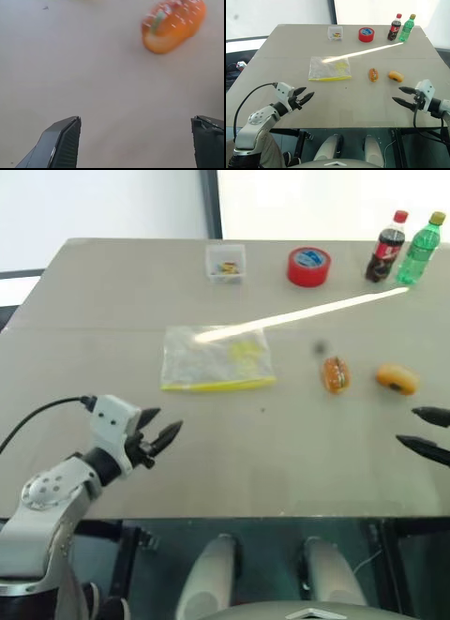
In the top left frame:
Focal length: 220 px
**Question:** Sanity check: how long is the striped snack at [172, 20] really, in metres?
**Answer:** 0.073

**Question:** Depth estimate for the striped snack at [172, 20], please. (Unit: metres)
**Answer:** 0.196

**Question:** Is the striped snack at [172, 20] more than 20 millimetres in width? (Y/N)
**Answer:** Y

